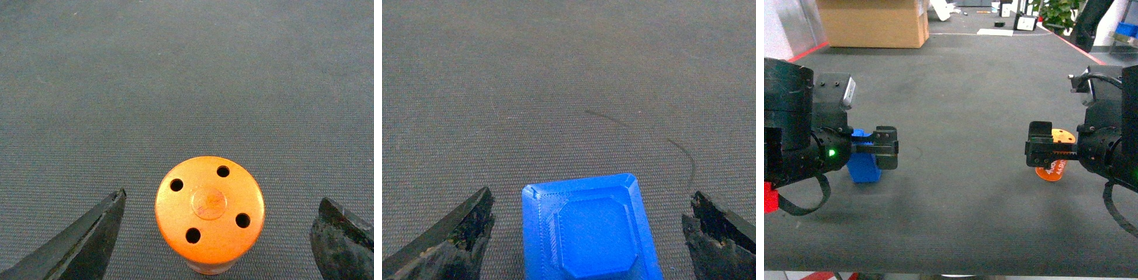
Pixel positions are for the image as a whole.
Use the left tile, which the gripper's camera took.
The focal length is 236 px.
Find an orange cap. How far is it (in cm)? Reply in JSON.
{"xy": [209, 213], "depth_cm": 9.2}
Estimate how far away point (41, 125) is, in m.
0.23
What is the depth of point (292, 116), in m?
0.22
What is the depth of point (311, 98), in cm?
23.5
